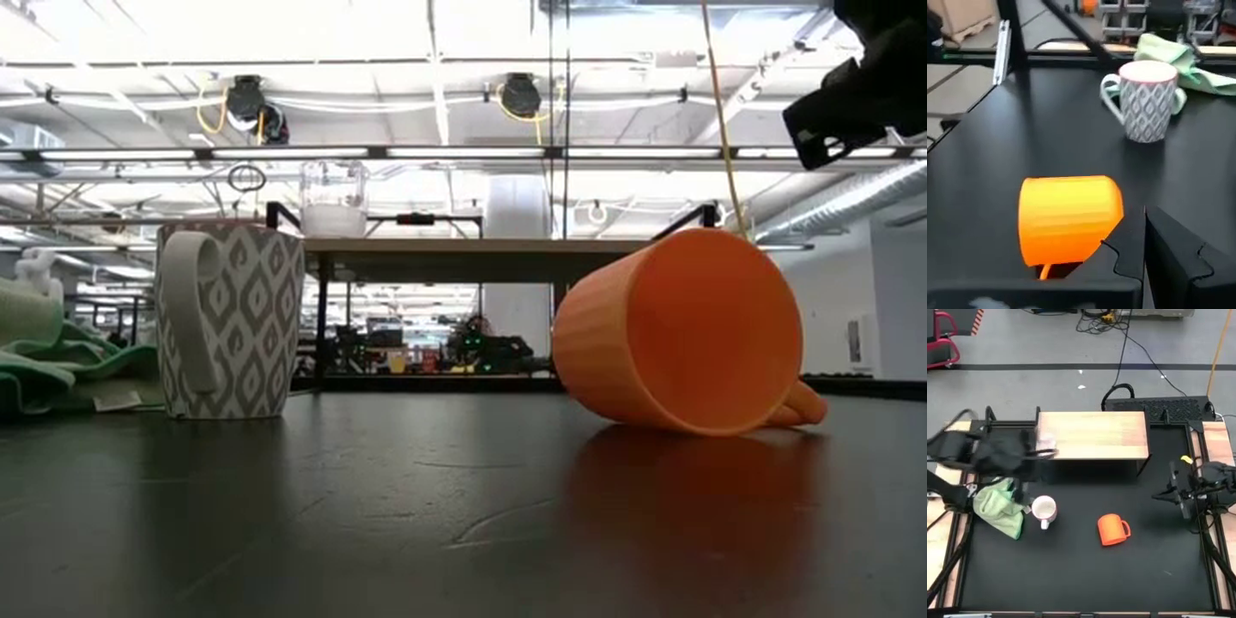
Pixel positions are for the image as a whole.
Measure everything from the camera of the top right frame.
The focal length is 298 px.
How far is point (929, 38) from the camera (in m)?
0.739
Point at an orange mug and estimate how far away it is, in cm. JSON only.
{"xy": [1068, 218], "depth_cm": 25.7}
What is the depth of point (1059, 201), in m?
0.264
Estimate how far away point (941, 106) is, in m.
2.472
